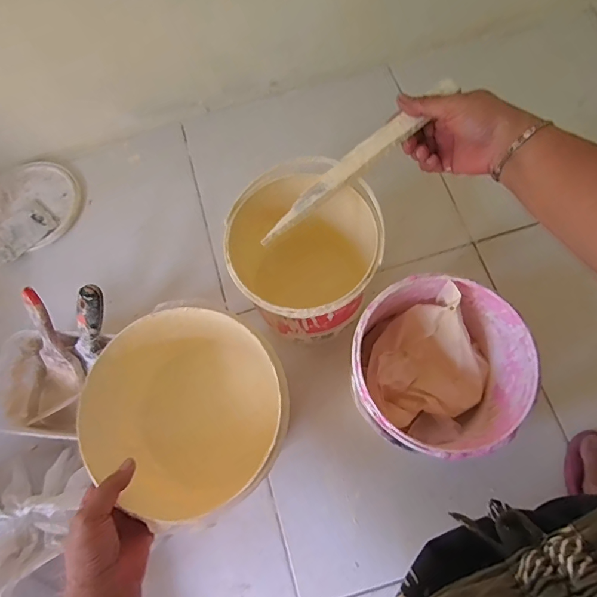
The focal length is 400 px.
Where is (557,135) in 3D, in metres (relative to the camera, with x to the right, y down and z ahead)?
(0.223, -0.141, 0.347)

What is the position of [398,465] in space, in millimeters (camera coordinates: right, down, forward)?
(133, 222, 533)

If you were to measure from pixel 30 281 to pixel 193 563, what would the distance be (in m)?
0.489

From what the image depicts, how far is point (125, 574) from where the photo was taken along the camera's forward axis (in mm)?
335

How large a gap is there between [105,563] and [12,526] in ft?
0.542

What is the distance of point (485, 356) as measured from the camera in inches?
20.12

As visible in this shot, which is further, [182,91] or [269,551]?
[182,91]

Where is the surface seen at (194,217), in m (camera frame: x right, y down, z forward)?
(-0.175, -0.136, 0.677)

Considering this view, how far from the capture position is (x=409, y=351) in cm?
49.6

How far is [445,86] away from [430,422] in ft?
1.230

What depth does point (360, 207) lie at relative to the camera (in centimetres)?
47.3

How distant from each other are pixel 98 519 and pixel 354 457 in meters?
0.322

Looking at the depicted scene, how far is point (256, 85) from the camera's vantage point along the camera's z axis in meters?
0.705

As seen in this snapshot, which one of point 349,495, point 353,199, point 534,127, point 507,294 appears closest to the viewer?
point 534,127

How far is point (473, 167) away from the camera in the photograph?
408mm

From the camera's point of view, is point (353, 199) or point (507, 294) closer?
point (353, 199)

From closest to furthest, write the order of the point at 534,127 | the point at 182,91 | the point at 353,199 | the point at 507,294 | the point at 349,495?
the point at 534,127
the point at 353,199
the point at 349,495
the point at 507,294
the point at 182,91

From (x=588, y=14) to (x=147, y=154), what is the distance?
83.5 centimetres

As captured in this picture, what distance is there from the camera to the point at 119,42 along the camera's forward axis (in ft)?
2.059

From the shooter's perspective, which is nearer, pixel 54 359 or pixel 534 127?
pixel 534 127

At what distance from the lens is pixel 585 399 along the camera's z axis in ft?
1.878

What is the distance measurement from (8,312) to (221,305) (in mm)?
340

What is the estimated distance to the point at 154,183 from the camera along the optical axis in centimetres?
69.7
